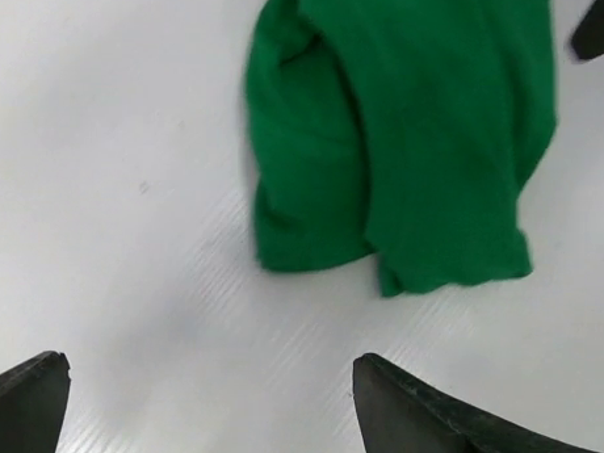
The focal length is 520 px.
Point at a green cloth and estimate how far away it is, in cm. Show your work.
Location: (401, 95)
Edge pixels: (251, 137), (550, 137)
Apparent span = 550 - 251 = 299 px
Actual span ~ 17.7 cm
Distance = focal length * actual span / apparent span = 520 * 17.7 / 299 = 30.8 cm
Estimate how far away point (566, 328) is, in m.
0.322
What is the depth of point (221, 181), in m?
0.306
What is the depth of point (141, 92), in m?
0.306
